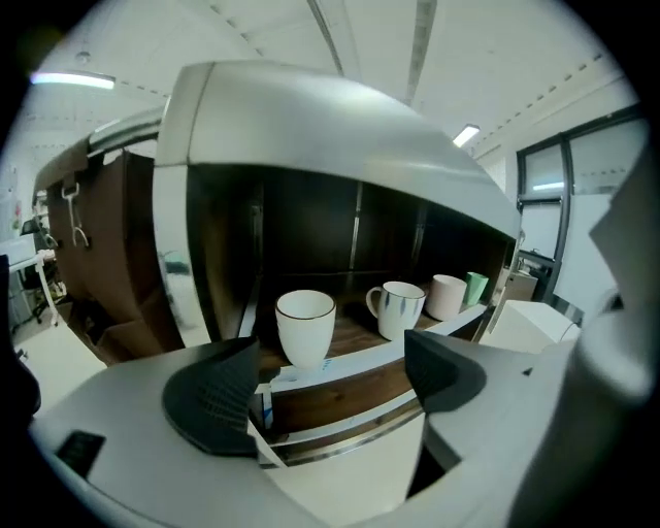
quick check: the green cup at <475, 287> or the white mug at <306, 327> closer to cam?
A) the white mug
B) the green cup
A
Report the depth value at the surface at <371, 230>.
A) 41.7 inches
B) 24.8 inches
B
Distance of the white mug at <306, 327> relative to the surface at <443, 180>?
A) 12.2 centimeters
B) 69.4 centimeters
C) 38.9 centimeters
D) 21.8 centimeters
D
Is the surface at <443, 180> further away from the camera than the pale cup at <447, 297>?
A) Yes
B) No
B
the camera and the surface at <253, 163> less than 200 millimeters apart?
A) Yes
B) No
A
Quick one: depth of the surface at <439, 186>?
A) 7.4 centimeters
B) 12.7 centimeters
B
